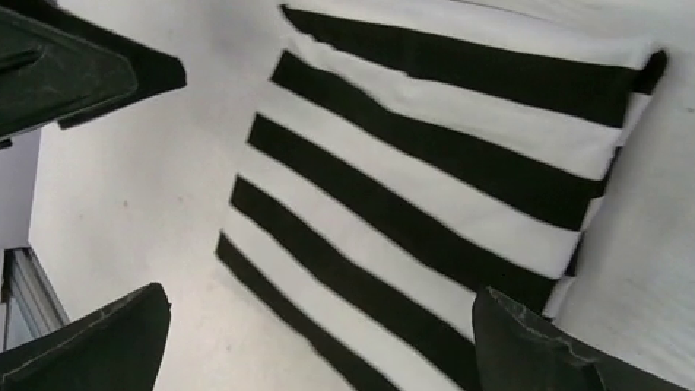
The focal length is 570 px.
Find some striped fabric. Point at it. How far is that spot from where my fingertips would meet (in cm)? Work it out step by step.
Where the fingertips would meet: at (319, 300), depth ~ 14.9 cm
Striped fabric: at (435, 139), depth ~ 25.4 cm
Forward = object depth - fingertip depth = 25.4 - 14.9 = 10.5 cm
Right of the fingertips ~ 4.7 cm
Down from the fingertips ~ -6.0 cm
Total distance = sqrt(forward**2 + right**2 + down**2) = sqrt(10.5**2 + 4.7**2 + (-6.0)**2) = 13.0 cm
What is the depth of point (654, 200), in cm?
20.7
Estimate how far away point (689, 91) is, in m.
0.20
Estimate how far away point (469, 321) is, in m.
0.25
